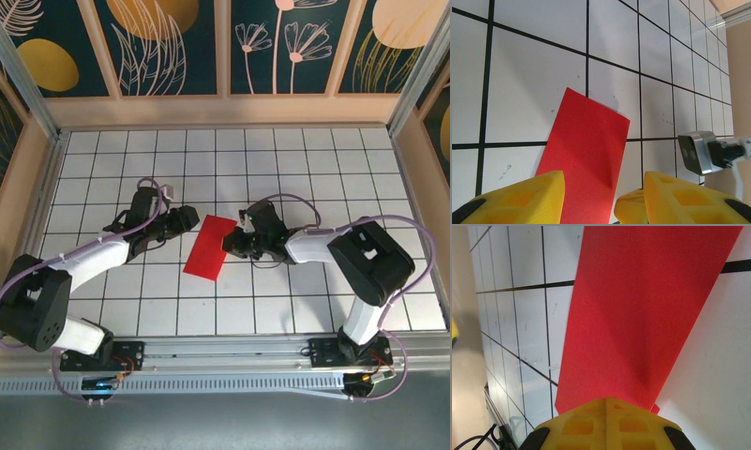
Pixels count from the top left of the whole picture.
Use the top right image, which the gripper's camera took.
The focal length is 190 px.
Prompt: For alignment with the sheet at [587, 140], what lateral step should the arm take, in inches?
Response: 0.7 inches to the left.

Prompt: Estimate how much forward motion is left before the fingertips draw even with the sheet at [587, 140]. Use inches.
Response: About 4.0 inches.

